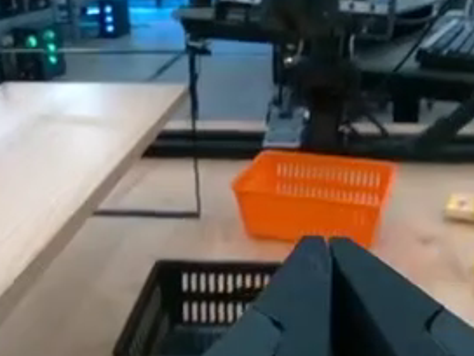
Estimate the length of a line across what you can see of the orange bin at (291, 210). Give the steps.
Actual size ≈ 16.2 cm
Edges: (233, 191), (385, 204)
Apparent size = √((385 - 233)² + (204 - 191)²) = 153 px
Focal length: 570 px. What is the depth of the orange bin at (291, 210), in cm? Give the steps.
Distance from the camera = focal length · actual size / apparent size = 570 · 16.2 / 153 = 60.4 cm
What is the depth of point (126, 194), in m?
0.689
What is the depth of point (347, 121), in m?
0.788
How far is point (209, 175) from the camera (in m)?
0.748
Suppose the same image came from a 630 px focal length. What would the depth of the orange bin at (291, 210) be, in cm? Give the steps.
Distance from the camera = focal length · actual size / apparent size = 630 · 16.2 / 153 = 66.7 cm
